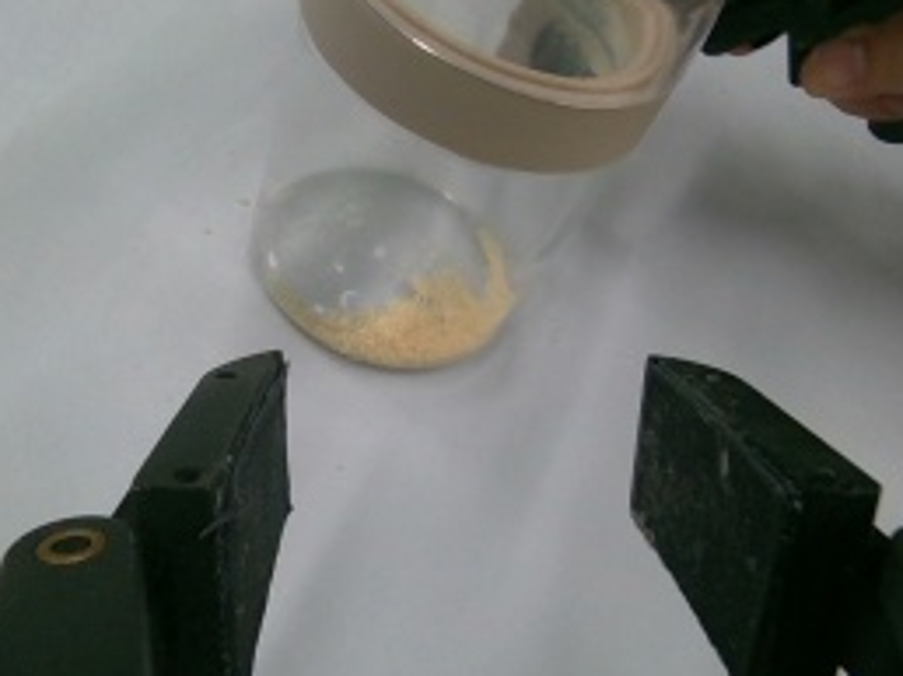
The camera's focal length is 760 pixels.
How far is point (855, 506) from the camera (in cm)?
7.1
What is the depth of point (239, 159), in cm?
23.0
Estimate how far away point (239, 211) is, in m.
0.22
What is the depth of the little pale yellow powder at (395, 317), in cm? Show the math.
Actual span ≈ 5.3 cm
Opposite edges: (311, 339), (508, 289)
Span in the image = √((508 − 311)² + (339 − 289)²) = 203 px
Distance from the camera = focal length × actual span / span in the image = 760 × 5.3 / 203 = 19.8 cm
